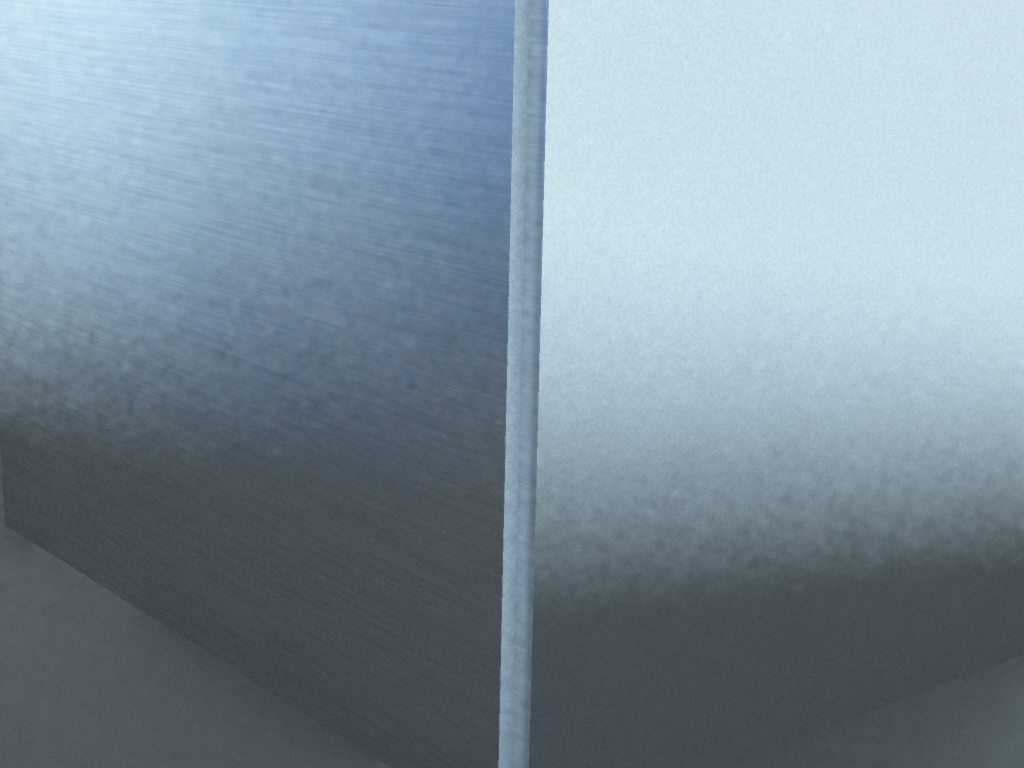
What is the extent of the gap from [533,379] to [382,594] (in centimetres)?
7.6

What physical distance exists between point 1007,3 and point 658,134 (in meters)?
0.12

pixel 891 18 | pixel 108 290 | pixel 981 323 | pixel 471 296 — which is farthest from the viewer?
pixel 108 290

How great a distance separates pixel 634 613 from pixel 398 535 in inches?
2.16

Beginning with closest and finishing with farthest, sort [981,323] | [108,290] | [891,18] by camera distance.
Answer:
[891,18]
[981,323]
[108,290]

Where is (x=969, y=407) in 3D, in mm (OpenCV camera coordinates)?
(114, 6, 451)

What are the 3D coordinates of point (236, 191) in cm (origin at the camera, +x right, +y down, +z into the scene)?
(-6.6, -4.6, 43.5)

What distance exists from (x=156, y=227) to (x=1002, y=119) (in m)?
0.21

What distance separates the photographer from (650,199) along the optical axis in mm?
368

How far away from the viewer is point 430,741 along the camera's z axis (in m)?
0.40

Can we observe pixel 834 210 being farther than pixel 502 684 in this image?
Yes

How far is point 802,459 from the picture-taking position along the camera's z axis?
415 millimetres

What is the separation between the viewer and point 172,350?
47.1 cm

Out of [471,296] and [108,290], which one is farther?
[108,290]

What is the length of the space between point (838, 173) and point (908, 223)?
0.03 meters

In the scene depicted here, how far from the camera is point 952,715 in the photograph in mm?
450

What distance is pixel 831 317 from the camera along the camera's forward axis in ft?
1.35

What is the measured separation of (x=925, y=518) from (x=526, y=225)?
151mm

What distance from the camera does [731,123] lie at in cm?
37.8

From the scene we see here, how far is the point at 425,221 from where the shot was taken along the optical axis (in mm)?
376

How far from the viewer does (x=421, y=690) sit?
1.315ft

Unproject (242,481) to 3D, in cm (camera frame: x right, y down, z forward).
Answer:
(-6.7, 2.4, 45.1)
